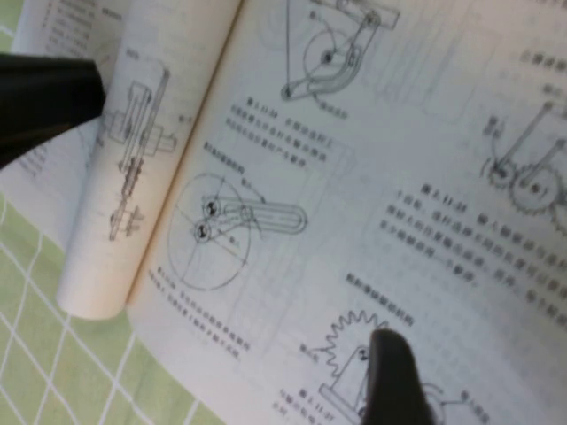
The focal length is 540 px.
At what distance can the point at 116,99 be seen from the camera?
18.9cm

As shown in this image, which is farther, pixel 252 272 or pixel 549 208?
pixel 252 272

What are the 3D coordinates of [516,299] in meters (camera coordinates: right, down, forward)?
(0.062, 0.020, 0.143)

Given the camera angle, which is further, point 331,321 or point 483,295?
point 331,321

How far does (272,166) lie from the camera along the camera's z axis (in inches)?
7.21

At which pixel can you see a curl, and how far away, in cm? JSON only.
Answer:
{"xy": [105, 230], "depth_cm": 20.3}

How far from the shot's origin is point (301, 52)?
0.179 metres

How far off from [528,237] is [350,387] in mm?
69

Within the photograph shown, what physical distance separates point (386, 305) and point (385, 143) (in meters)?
0.049

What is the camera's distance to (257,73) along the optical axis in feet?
0.614

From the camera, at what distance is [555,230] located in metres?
0.138

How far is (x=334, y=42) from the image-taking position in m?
0.174

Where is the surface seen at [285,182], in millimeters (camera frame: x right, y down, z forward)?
(1, -14, 180)

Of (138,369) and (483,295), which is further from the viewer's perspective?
(138,369)

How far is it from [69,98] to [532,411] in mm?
179

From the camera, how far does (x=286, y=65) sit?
0.597 feet

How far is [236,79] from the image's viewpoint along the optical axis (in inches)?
7.55
